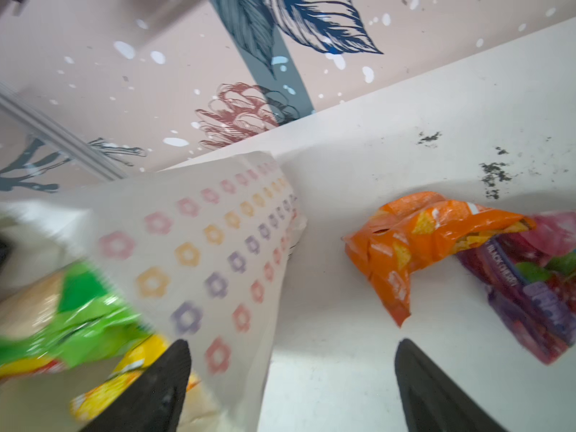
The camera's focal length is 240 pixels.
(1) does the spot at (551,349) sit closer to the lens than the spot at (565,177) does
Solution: Yes
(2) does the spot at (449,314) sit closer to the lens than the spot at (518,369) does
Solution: No
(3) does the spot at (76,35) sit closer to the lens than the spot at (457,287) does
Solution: No
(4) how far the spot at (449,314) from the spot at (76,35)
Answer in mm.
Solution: 704 mm
